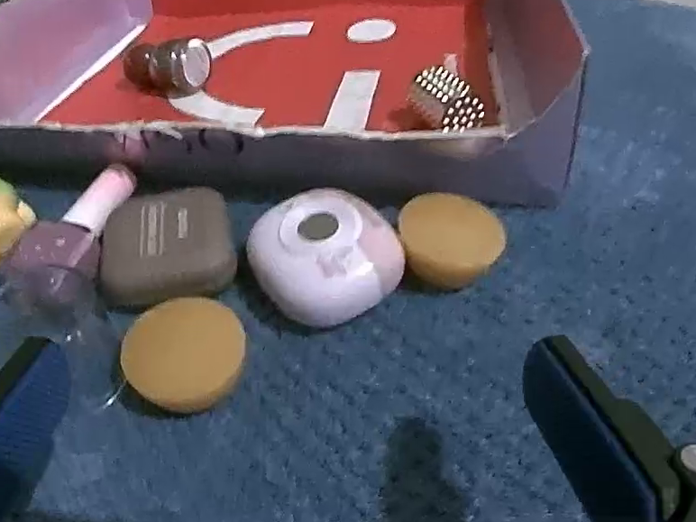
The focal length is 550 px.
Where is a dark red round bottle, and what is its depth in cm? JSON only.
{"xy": [170, 63], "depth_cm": 30.7}
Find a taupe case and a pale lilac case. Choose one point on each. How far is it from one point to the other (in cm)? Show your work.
Taupe case: at (163, 247), depth ≈ 18.5 cm
Pale lilac case: at (325, 266), depth ≈ 16.4 cm
Offset across the image ≈ 5.4 cm
Depth offset = 18.5 - 16.4 = 2.1 cm
Straight-line distance = sqrt(offset across the image^2 + depth offset^2) = sqrt(5.4^2 + 2.1^2) = 5.8 cm
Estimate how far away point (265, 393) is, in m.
0.155
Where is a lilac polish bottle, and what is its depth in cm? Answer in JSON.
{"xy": [63, 247], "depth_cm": 18.9}
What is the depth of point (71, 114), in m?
0.313
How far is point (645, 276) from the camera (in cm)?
16.9
